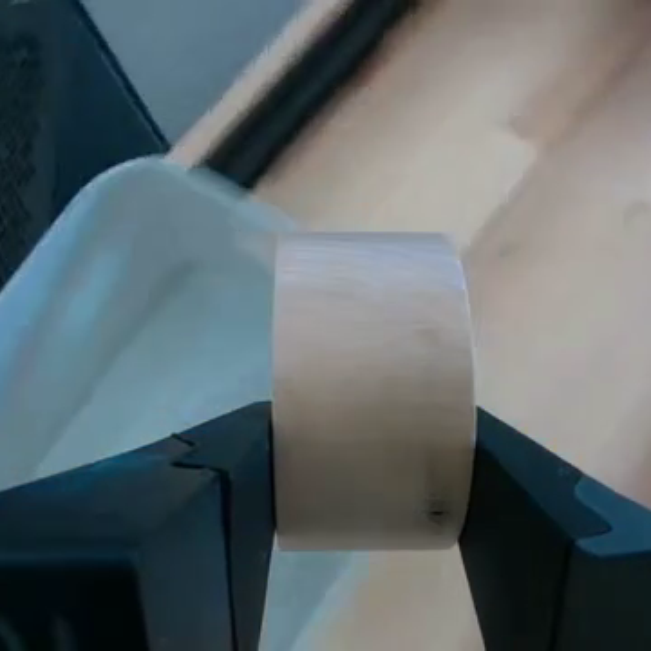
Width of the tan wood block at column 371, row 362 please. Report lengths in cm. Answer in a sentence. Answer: The breadth of the tan wood block at column 371, row 362 is about 3.2 centimetres.
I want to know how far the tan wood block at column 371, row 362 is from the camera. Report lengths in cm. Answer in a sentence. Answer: The distance from the camera to the tan wood block at column 371, row 362 is 9.7 centimetres.
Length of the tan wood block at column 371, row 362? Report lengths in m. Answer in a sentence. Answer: In real life, the tan wood block at column 371, row 362 is about 0.059 metres long.
